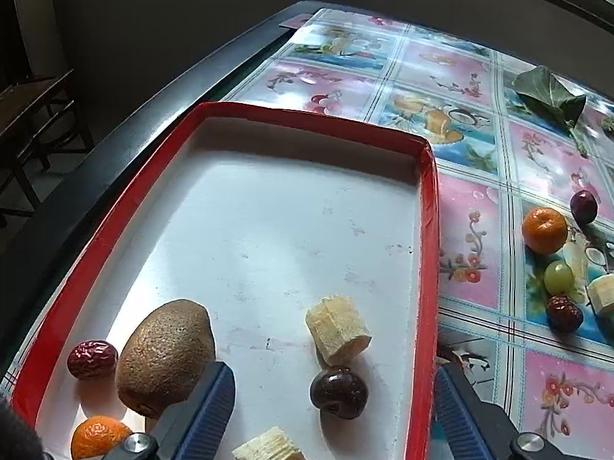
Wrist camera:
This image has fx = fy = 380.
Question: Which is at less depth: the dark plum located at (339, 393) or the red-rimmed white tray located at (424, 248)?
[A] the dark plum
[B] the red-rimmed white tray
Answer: [A] the dark plum

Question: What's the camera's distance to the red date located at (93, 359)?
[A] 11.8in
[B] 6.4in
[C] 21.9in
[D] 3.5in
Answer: [B] 6.4in

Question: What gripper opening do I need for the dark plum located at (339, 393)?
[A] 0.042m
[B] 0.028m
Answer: [B] 0.028m

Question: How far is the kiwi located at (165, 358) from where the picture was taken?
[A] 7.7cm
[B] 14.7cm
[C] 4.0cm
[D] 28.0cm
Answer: [B] 14.7cm

